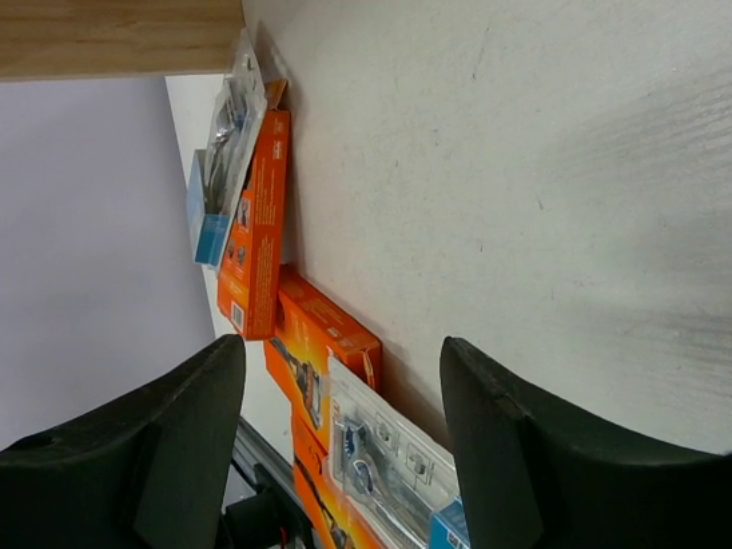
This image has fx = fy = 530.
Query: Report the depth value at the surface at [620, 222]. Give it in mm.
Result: 161
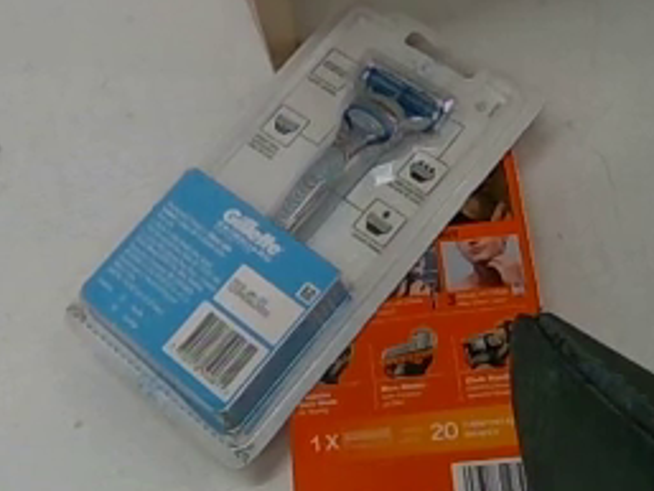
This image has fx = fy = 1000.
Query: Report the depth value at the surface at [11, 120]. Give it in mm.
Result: 474
